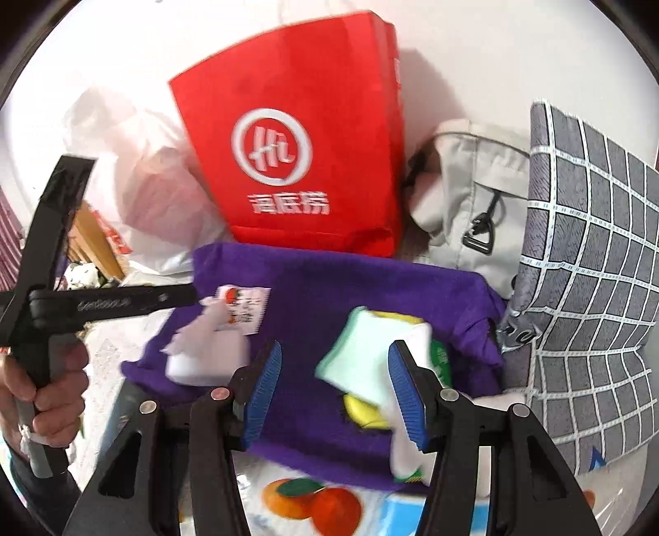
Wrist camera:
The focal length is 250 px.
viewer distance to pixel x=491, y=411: 67mm
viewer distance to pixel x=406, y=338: 170mm
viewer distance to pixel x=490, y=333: 185mm
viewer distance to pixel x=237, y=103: 184mm
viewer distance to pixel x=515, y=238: 191mm
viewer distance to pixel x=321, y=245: 292mm
